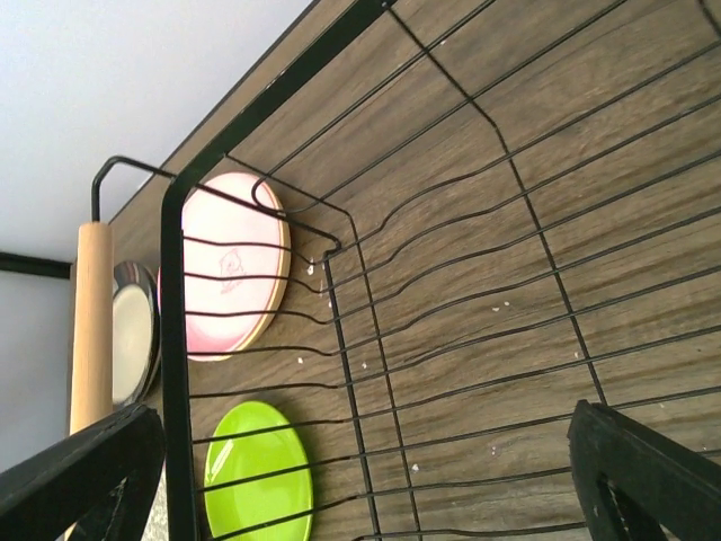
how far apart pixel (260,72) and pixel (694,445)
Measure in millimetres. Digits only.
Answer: 531
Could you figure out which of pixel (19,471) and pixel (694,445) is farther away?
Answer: pixel (694,445)
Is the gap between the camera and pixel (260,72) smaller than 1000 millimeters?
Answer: yes
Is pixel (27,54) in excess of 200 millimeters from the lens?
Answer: yes
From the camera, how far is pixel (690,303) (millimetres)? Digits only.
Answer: 228
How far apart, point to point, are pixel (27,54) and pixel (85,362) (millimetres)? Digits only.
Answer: 456
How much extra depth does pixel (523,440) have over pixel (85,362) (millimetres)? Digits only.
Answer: 38
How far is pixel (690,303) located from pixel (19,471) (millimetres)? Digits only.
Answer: 277
